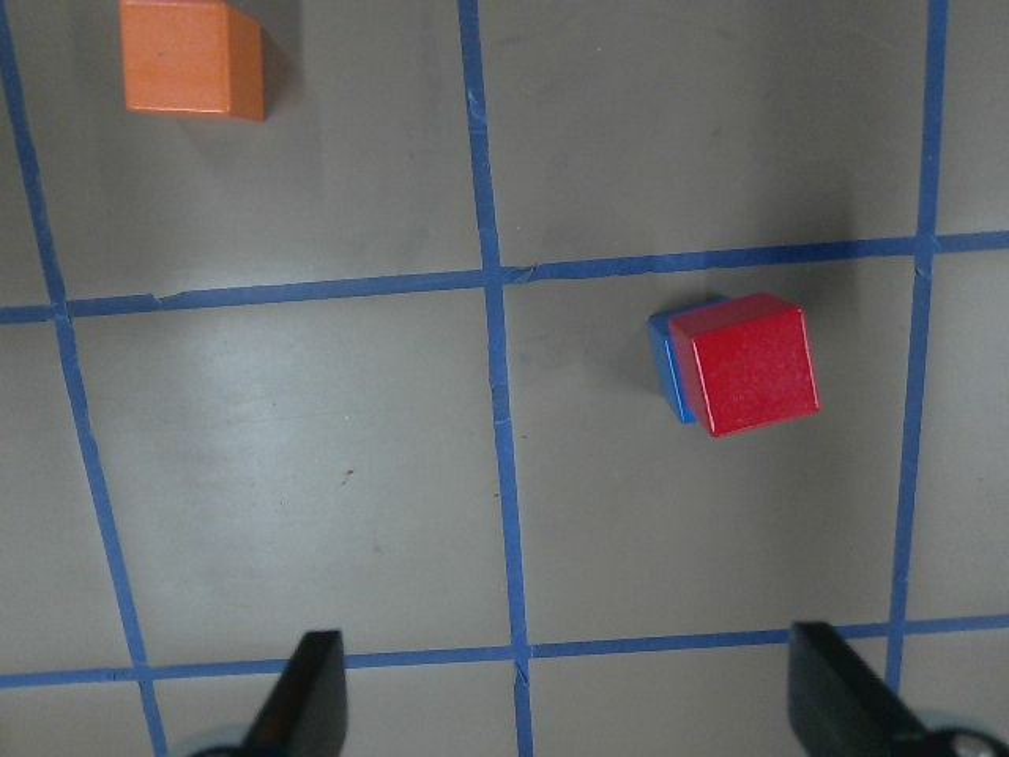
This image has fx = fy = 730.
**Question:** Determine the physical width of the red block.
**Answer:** About 5.5 cm.

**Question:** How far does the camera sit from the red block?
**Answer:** About 32.5 cm.

